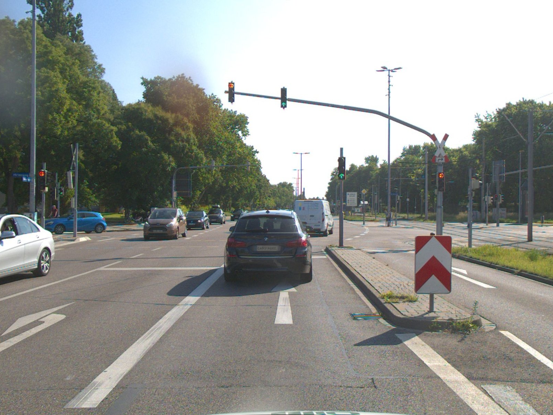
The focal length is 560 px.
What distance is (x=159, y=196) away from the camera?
5928 centimetres

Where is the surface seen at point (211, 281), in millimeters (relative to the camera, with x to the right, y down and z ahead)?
(-1370, 1494, 11860)

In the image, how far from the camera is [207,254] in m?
19.1

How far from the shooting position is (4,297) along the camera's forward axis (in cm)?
986

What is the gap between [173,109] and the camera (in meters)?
61.5

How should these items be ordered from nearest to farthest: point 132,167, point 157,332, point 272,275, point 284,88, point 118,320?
point 157,332
point 118,320
point 272,275
point 284,88
point 132,167

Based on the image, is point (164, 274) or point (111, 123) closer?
point (164, 274)

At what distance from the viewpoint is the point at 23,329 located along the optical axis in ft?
23.8

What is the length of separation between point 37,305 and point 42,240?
15.3 feet

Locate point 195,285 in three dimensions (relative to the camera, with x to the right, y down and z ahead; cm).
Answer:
(-164, 150, 1136)

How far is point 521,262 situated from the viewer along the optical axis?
15.6 m

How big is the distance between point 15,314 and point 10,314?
71 millimetres

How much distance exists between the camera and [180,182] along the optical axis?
6224 cm

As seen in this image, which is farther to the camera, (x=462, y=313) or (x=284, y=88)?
(x=284, y=88)

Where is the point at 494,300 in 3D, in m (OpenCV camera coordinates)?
(3.75, 1.51, 9.53)

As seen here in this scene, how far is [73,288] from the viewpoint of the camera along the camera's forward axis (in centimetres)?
1105

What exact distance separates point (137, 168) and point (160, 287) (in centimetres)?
4382

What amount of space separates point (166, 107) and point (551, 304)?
2160 inches

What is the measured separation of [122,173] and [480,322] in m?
51.2

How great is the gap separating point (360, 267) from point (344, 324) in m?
5.82

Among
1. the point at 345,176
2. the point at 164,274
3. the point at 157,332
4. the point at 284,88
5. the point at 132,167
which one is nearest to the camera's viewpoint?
the point at 157,332

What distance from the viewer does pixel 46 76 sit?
4536 cm

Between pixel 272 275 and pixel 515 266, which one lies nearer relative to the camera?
pixel 272 275
